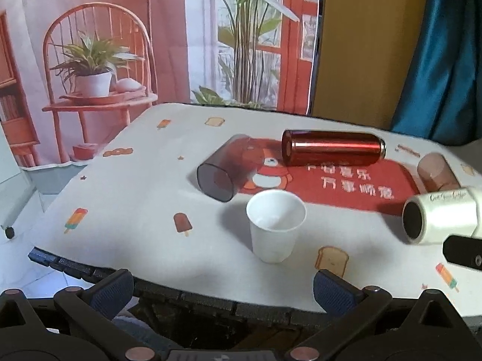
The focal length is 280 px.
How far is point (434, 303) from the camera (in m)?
0.07
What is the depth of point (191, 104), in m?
0.70
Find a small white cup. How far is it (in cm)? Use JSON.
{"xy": [276, 214], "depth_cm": 33.4}
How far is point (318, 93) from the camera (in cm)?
79.6
